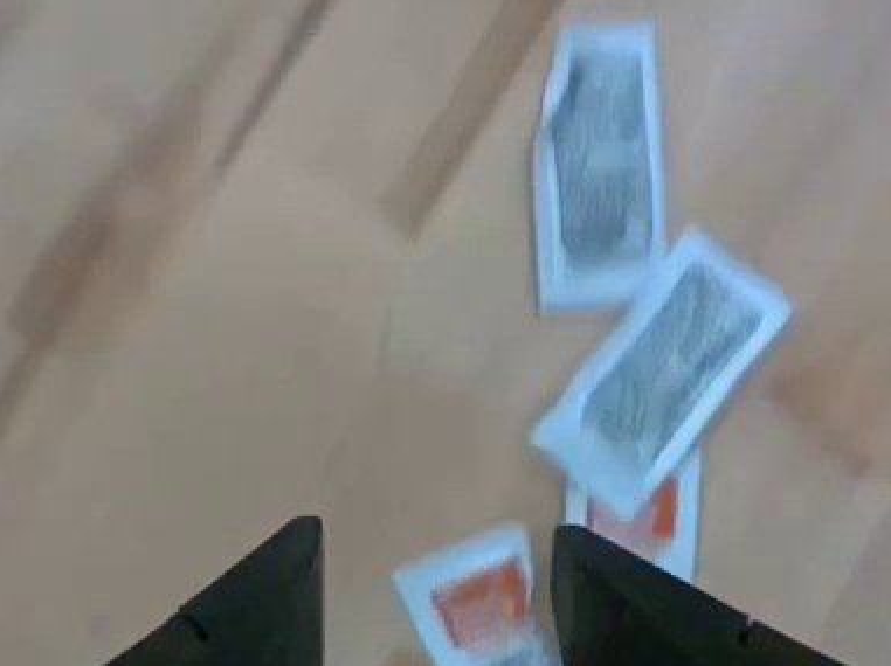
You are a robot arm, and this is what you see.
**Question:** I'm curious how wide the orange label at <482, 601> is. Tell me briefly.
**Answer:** Close to 2.0cm.

